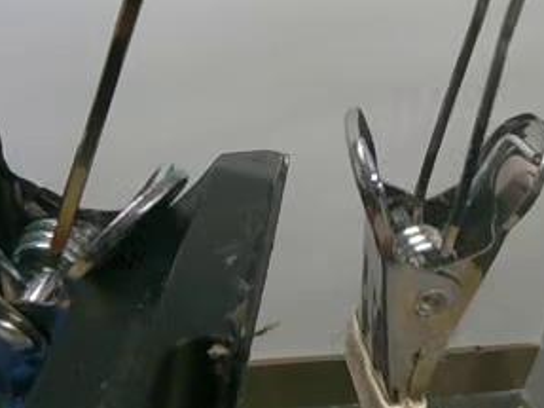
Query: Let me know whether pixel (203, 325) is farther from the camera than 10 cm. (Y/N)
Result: N
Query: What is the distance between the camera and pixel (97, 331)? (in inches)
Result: Roughly 2.7 in from the viewpoint.
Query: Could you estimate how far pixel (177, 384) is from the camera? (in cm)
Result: Close to 6.6 cm.
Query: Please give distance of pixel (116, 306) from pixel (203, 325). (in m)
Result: Best guess: 0.008 m.
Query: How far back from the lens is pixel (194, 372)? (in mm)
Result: Approximately 66 mm.
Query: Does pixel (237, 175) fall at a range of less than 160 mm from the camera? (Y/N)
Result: Y
